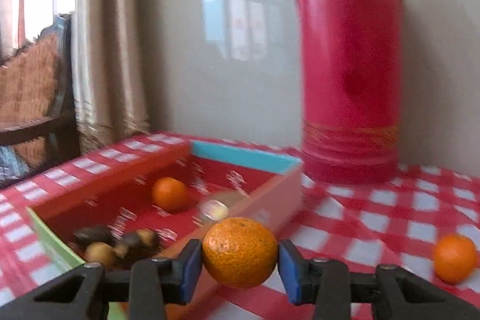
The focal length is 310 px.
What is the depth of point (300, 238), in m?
0.292
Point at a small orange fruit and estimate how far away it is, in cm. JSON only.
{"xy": [240, 250], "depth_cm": 11.9}
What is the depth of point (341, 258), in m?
0.256
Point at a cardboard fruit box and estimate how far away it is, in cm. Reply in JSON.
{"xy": [115, 199], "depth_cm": 32.8}
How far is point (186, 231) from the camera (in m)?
0.309
